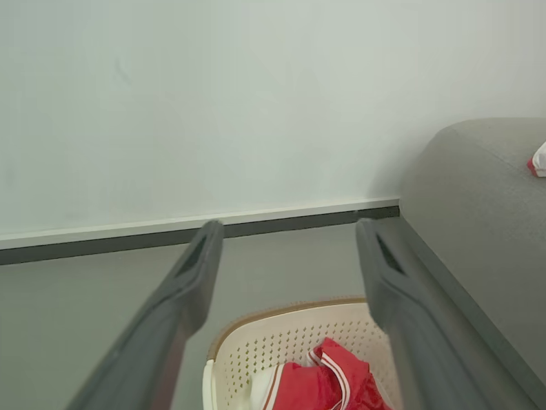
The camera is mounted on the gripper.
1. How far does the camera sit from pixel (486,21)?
664 mm
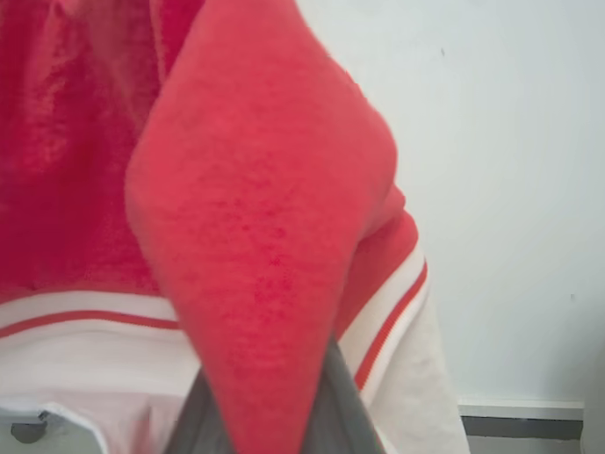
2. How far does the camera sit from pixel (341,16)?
520 mm
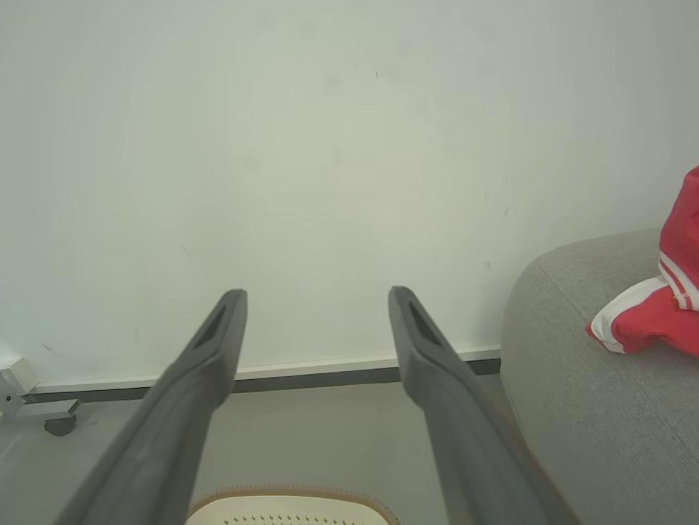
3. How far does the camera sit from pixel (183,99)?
556 mm
